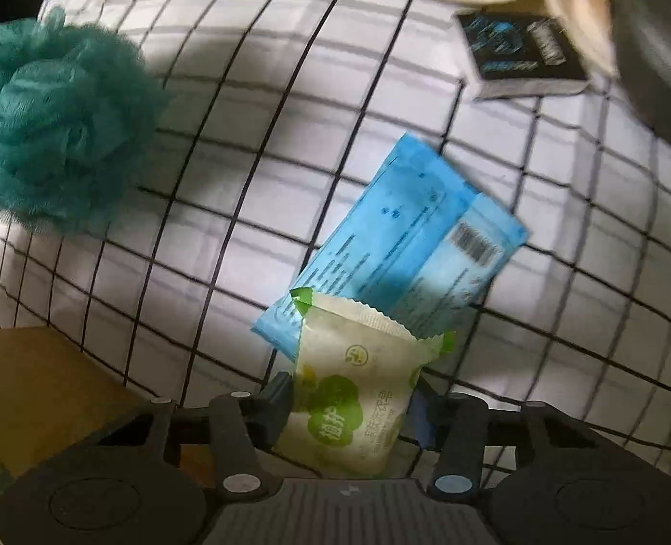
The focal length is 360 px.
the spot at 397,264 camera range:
17.0 cm
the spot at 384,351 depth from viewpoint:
11.3 cm
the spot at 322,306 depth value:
11.9 cm
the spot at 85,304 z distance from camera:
21.1 cm
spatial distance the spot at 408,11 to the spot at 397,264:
16.3 cm
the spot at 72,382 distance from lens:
17.7 cm
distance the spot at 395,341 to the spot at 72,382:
20.4 cm
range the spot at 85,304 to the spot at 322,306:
19.7 cm
